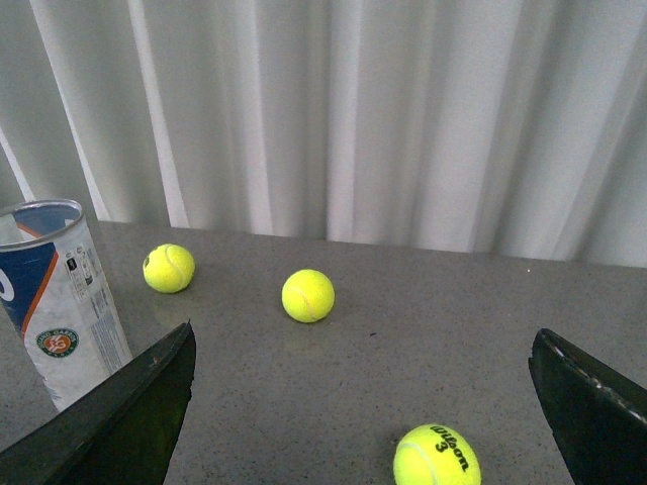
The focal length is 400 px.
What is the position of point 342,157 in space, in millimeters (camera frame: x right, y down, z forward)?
(29, -143, 636)

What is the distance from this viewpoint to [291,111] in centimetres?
61.6

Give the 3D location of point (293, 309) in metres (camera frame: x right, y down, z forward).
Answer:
(-0.038, 0.078, 0.505)

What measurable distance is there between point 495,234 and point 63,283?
64.7cm

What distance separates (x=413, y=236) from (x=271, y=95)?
1.115 feet

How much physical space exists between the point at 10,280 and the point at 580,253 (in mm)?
790

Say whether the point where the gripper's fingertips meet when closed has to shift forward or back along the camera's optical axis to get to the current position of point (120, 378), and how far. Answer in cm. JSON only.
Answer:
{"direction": "back", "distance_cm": 2.3}

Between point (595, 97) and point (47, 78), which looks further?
point (47, 78)

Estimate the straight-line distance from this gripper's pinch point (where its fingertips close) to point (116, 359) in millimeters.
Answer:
319

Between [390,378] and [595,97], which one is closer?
[390,378]

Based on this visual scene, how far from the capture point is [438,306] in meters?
0.56

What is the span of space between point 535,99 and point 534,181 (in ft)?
0.41

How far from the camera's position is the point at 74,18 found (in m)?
0.56

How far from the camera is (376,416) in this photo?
1.330 ft

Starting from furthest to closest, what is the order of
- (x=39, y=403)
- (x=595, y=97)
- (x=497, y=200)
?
(x=497, y=200) → (x=595, y=97) → (x=39, y=403)

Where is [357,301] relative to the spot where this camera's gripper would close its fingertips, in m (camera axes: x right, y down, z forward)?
(0.039, 0.053, 0.463)

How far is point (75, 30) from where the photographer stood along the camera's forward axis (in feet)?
1.86

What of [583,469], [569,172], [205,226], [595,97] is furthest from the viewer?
[205,226]

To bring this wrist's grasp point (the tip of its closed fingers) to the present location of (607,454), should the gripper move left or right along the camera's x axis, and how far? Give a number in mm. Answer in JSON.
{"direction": "right", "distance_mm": 46}

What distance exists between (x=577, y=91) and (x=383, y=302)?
0.39m

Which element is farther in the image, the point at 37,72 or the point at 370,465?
the point at 37,72

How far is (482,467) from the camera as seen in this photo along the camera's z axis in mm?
361

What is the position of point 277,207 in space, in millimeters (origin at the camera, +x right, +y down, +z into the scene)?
(-80, -69, 697)

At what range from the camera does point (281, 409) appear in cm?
41.0

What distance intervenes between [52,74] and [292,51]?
0.36 metres

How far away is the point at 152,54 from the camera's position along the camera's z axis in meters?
0.57

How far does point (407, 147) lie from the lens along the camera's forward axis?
636mm
